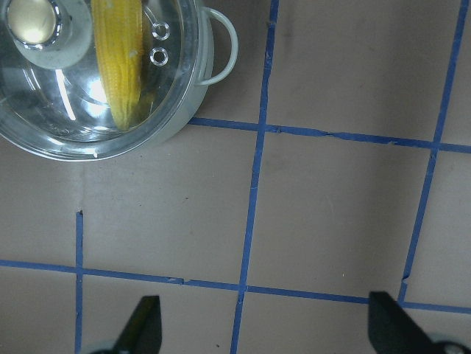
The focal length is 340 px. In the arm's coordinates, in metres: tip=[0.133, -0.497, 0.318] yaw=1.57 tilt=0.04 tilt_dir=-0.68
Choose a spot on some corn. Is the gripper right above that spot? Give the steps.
Corn: at (116, 18)
Going straight down, the gripper lands at: (251, 185)
Error right in the image: about -0.125 m
Error up in the image: about 0.186 m
Image right, in the arm's axes = (cos(yaw), sin(yaw)) = (cos(1.57), sin(1.57)) = (0.001, 1.000)
Image up, in the arm's axes = (-sin(yaw), cos(yaw)) = (-1.000, 0.001)
Move = error right * image right + error up * image up = -0.125 * (0.001, 1.000) + 0.186 * (-1.000, 0.001) = (-0.186, -0.125) m
Goal = tip + move = (0.133, -0.497) + (-0.186, -0.125) = (-0.053, -0.622) m
Distance to move = sqrt((-0.186)^2 + (-0.125)^2) = 0.224 m
Lined up (within 0.02 m)? 0.224 >= 0.02, so no
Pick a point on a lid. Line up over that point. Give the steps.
Lid: at (97, 73)
Going straight down, the gripper lands at: (251, 185)
Error right in the image: about -0.151 m
Error up in the image: about 0.137 m
Image right, in the arm's axes = (cos(yaw), sin(yaw)) = (cos(1.57), sin(1.57)) = (0.001, 1.000)
Image up, in the arm's axes = (-sin(yaw), cos(yaw)) = (-1.000, 0.001)
Move = error right * image right + error up * image up = -0.151 * (0.001, 1.000) + 0.137 * (-1.000, 0.001) = (-0.137, -0.151) m
Goal = tip + move = (0.133, -0.497) + (-0.137, -0.151) = (-0.004, -0.648) m
Distance to move = sqrt((-0.137)^2 + (-0.151)^2) = 0.204 m
Lined up before moving (within 0.02 m)? 0.204 >= 0.02, so no
